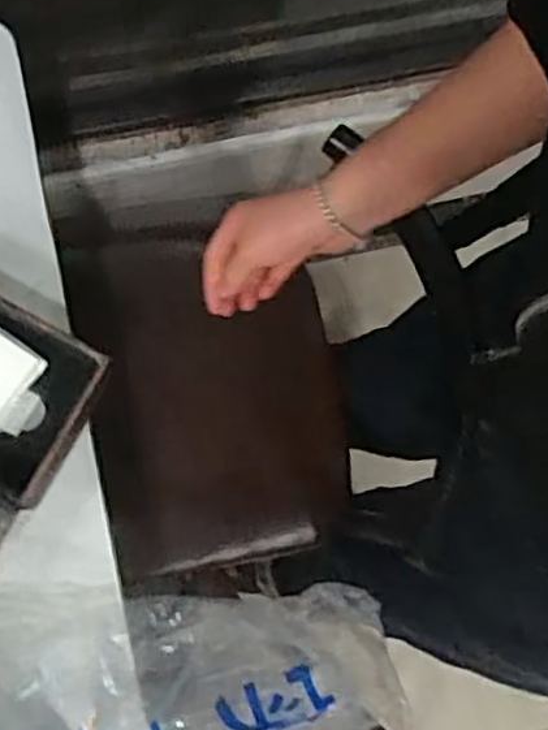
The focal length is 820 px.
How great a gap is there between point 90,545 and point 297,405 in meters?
0.452

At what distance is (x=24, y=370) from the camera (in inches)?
23.29

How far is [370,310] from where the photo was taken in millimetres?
1226

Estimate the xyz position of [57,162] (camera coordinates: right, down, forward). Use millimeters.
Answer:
(-255, -241, 926)

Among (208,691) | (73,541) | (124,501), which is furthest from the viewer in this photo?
(124,501)

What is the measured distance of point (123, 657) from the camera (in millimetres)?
594

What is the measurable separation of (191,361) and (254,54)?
386 millimetres

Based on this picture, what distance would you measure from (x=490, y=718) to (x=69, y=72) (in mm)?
1070

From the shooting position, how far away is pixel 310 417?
3.376ft

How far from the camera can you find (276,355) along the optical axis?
104.1cm

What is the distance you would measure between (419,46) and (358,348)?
0.405 meters

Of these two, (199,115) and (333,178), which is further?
(199,115)

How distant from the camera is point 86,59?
37.52 inches

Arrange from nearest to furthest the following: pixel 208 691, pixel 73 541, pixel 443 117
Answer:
1. pixel 443 117
2. pixel 208 691
3. pixel 73 541

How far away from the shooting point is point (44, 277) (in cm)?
64.7

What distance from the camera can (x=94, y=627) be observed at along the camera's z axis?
23.60 inches

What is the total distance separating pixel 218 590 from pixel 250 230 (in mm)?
484

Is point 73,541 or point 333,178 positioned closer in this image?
point 333,178

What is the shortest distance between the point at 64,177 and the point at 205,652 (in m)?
0.571

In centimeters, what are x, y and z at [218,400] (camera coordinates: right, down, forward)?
(-7.2, 3.9, 100.9)

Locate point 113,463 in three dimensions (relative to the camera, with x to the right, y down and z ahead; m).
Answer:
(-0.187, 0.110, 0.944)

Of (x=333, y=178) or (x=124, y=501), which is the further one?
(x=124, y=501)

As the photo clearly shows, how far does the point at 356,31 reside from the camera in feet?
3.338
